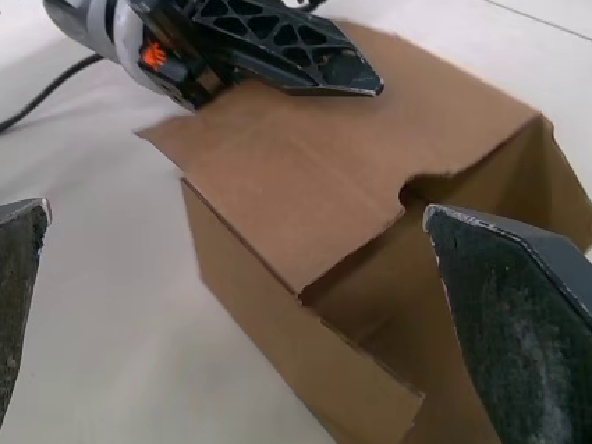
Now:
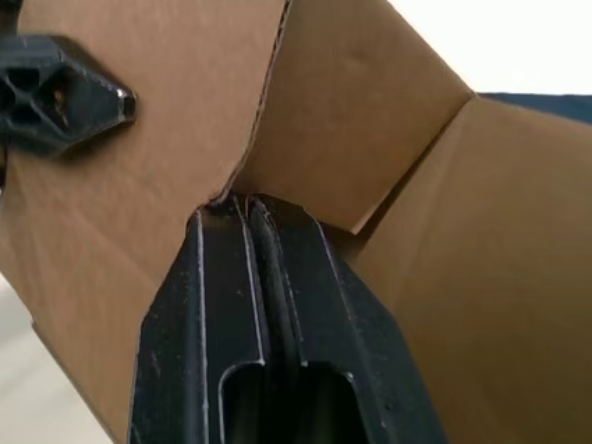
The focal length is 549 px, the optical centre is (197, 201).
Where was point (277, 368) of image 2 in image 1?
on the gripper
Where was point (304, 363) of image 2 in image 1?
on the gripper
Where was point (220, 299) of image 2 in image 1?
on the gripper
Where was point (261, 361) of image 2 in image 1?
on the gripper
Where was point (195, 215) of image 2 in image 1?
on the gripper
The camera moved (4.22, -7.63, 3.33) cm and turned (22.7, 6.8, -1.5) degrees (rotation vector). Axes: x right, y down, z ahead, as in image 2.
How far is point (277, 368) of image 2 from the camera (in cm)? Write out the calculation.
Match in image 1: it moves with the camera, so can't triangulate
Depth ≈ 6.3 cm
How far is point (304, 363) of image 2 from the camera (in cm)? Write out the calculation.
Match in image 1: it moves with the camera, so can't triangulate
Depth ≈ 5.8 cm
